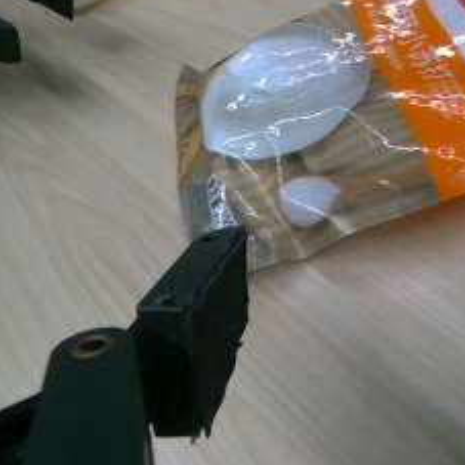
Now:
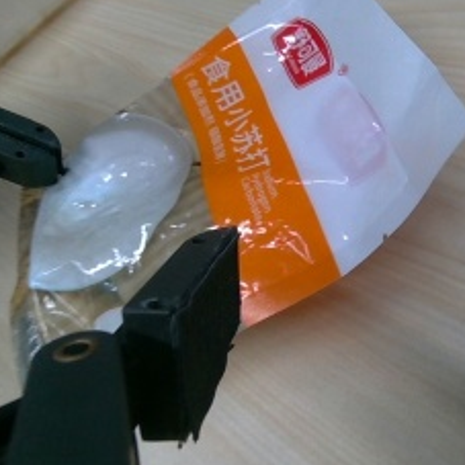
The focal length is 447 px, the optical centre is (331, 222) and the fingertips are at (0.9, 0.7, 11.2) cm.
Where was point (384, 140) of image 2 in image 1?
out of view
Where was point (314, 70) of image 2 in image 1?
out of view
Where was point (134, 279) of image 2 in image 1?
[322, 155]
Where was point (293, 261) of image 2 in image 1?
out of view
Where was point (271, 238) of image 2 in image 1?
[462, 132]
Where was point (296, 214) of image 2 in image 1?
out of view
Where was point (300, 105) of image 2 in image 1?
out of view
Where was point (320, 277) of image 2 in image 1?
out of view
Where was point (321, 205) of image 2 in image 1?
out of view
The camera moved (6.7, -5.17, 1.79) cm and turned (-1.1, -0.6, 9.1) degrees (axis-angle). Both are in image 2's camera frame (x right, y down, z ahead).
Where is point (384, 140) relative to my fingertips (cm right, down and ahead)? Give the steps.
Match in image 1: out of view, so can't triangulate
Depth by eye ≈ 15.0 cm
Right of the camera = (x - centre x) * depth / focal length = (384 - 331) * 15.0 / 447 = 1.8 cm
Down from the camera = (y - centre y) * depth / focal length = (140 - 222) * 15.0 / 447 = -2.8 cm
Offset = (right, down, depth) - fingertips = (1.8, -2.8, 15.0) - (0.9, 0.7, 11.2) = (0.9, -3.5, 3.8) cm
Is that point where the fingertips would close? no
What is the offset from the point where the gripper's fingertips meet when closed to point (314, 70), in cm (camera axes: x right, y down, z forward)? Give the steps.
Match in image 1: out of view, so can't triangulate
Depth by eye ≈ 17.8 cm
Right of the camera = (x - centre x) * depth / focal length = (314 - 331) * 17.8 / 447 = -0.7 cm
Down from the camera = (y - centre y) * depth / focal length = (70 - 222) * 17.8 / 447 = -6.1 cm
Offset = (right, down, depth) - fingertips = (-0.7, -6.1, 17.8) - (0.9, 0.7, 11.2) = (-1.6, -6.8, 6.6) cm
Is that point where the fingertips would close? no
